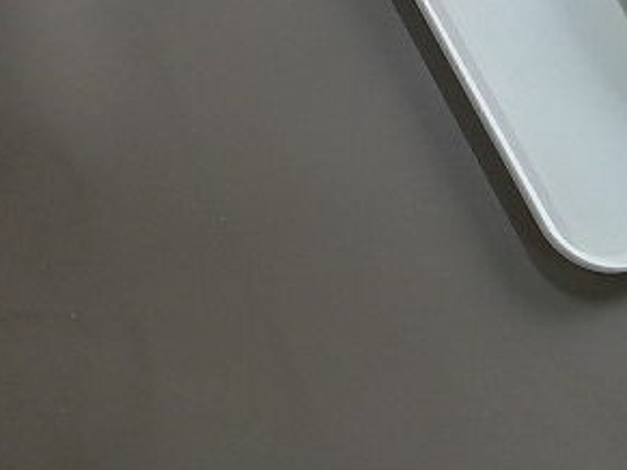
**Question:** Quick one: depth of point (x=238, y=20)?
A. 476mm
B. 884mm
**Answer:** A

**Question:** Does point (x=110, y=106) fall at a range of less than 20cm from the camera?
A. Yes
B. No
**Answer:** B

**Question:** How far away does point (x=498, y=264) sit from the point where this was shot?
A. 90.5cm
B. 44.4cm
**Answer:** B

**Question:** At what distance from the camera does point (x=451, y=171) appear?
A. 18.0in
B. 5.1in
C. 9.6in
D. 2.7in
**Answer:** A

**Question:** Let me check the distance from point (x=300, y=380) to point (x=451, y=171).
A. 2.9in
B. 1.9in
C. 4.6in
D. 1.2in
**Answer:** C

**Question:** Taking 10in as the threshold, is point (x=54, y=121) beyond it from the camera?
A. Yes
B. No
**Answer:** A

